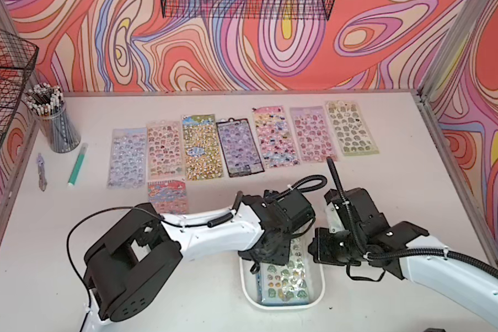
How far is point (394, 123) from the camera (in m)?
1.16
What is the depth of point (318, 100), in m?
1.19
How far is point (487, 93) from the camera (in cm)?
99.5
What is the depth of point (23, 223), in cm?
96.3
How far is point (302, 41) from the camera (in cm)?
113.6
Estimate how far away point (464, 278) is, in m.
0.52
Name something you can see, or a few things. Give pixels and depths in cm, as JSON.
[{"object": "blue grey pen", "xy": [40, 161], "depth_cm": 105.7}, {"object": "mesh pen cup with pens", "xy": [44, 101], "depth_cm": 99.4}]
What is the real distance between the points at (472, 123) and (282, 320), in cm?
70.8
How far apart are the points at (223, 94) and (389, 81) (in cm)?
51.5
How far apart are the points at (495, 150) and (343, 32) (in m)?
0.48
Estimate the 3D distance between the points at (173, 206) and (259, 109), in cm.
40.0
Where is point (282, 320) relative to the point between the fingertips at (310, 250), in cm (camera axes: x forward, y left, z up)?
-5.1, 6.9, -12.9
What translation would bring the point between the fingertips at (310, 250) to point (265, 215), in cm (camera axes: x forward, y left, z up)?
-22.4, 12.4, 12.0
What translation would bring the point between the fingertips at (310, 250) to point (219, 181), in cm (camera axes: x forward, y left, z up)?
16.2, 19.4, 13.0
